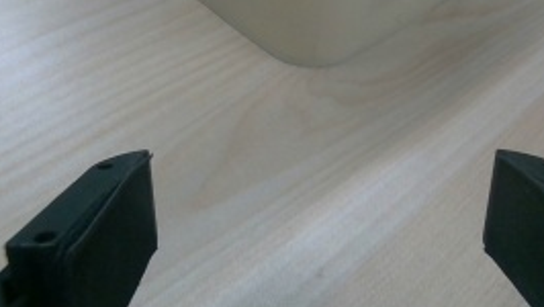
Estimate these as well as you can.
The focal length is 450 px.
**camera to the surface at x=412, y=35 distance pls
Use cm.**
23 cm

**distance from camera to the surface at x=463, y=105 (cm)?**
20 cm

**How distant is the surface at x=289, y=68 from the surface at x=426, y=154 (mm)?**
74 mm

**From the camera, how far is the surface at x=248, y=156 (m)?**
0.18 m

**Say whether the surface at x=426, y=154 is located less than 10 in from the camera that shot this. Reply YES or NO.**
YES

